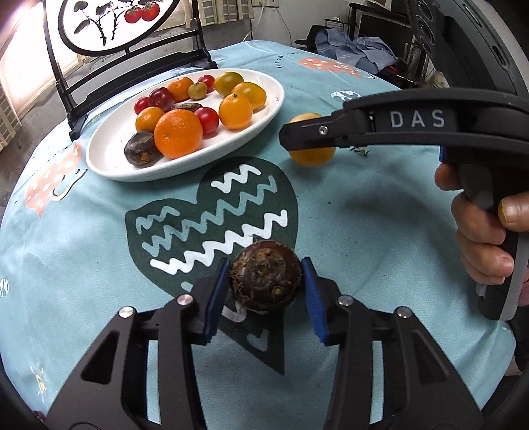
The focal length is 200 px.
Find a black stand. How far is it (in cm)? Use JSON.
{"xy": [199, 57], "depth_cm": 37.6}
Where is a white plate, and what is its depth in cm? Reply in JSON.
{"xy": [105, 157], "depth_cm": 18.5}
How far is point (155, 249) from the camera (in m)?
0.136
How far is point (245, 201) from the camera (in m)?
0.160
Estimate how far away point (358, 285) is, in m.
0.117
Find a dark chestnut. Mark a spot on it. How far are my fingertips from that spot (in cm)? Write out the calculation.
Where the fingertips would meet: at (264, 262), depth: about 13.1 cm
Dark chestnut: at (265, 275), depth: about 10.6 cm
Ahead = object depth - fingertip depth = 10.6 - 13.1 = -2.5 cm
Right of the fingertips: about 0.1 cm
Down from the fingertips: about 0.1 cm
Distance = sqrt(ahead^2 + right^2 + down^2) = sqrt((-2.5)^2 + 0.1^2 + 0.1^2) = 2.5 cm
